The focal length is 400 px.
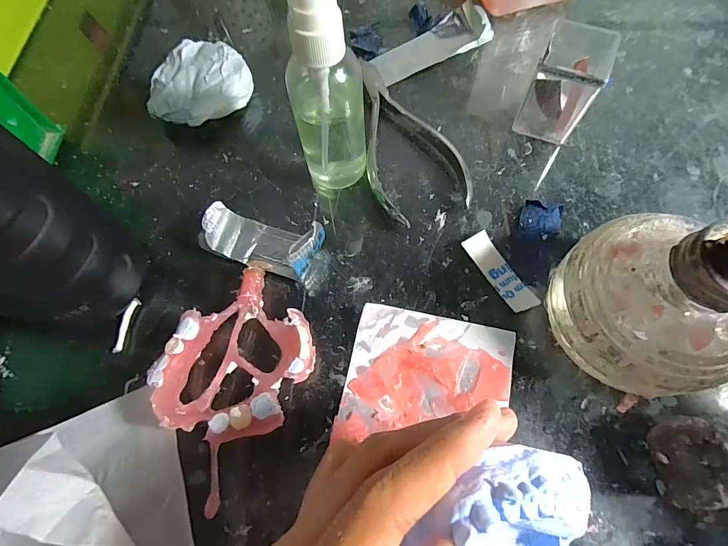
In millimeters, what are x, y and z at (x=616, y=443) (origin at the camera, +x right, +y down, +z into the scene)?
(113, 76, 178)

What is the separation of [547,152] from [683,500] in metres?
0.18

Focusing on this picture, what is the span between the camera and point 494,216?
0.730ft

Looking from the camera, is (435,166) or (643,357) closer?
(643,357)

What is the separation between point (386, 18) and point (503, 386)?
0.854 feet

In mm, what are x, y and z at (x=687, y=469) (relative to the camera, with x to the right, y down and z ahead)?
(123, 75, 151)

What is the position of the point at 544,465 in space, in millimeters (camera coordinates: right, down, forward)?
(53, 57, 118)

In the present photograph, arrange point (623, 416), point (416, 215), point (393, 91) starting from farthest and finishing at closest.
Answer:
point (393, 91) > point (416, 215) > point (623, 416)

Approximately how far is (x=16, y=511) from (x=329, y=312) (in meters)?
0.14

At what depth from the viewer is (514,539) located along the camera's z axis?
13.0cm

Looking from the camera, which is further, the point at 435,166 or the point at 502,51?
the point at 502,51

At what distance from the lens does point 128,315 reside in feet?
0.68

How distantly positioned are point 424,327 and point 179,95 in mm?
203

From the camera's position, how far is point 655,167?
0.23m

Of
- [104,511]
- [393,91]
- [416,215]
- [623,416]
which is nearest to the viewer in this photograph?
[104,511]

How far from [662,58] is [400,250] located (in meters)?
0.22

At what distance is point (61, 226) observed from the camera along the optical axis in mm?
157

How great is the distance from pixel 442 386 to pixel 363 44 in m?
0.23

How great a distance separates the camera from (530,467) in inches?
4.53

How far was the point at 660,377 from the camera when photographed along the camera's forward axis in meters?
0.15

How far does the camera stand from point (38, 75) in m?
0.28

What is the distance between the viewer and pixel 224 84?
24.0 centimetres

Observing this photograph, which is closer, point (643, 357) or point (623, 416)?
point (643, 357)
